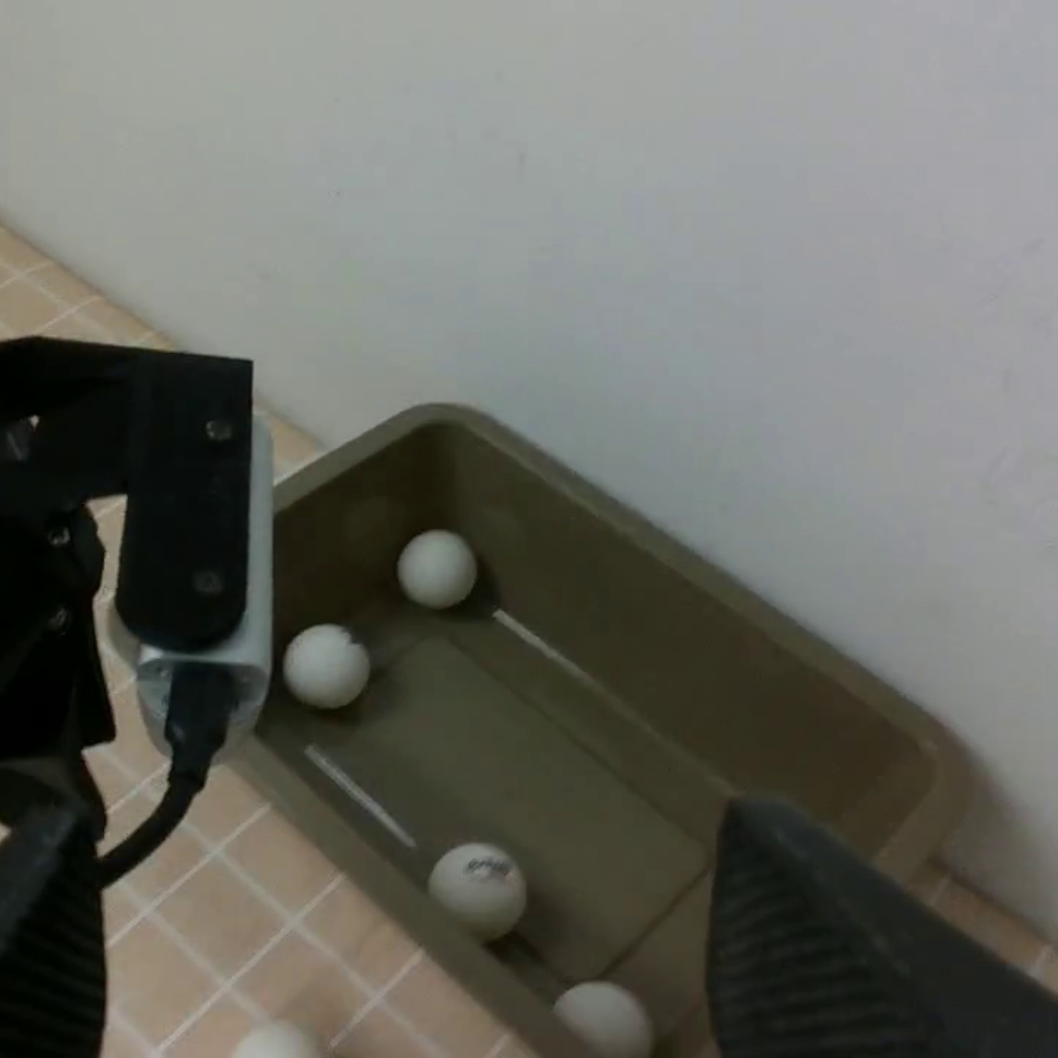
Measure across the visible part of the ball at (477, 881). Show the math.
True size ≈ 3.9 cm
Edges: (445, 852), (517, 919)
Size in the image = √((517 - 445)² + (919 - 852)²) = 98 px
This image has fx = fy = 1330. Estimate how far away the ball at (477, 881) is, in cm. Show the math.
Distance = focal length × true size / size in the image = 1330 × 3.9 / 98 = 52.9 cm
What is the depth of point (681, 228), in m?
0.52
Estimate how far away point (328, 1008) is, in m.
0.54
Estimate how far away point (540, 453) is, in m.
0.64
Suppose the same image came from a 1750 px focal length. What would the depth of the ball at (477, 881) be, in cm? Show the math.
Distance = focal length × true size / size in the image = 1750 × 3.9 / 98 = 69.6 cm
